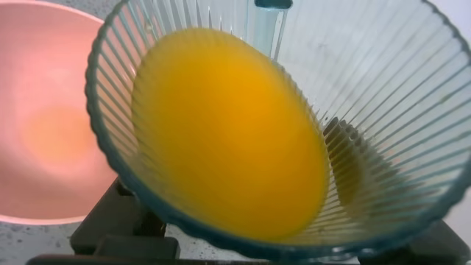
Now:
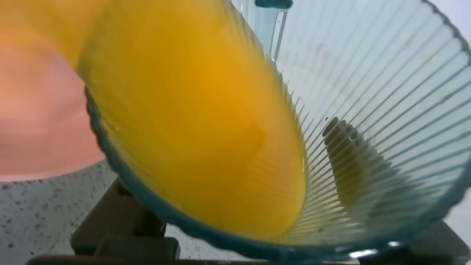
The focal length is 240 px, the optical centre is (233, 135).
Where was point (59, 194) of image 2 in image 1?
hidden
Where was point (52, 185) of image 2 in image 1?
hidden
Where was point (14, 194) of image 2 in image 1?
hidden
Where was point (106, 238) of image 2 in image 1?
on the gripper
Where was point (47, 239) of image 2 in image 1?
out of view
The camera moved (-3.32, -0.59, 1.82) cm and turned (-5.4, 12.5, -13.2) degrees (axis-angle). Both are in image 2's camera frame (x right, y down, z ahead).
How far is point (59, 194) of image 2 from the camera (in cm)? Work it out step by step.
Same point in image 1: hidden, so can't triangulate
Depth ~ 17.3 cm
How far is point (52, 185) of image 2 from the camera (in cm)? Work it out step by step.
Same point in image 1: hidden, so can't triangulate
Depth ~ 16.9 cm
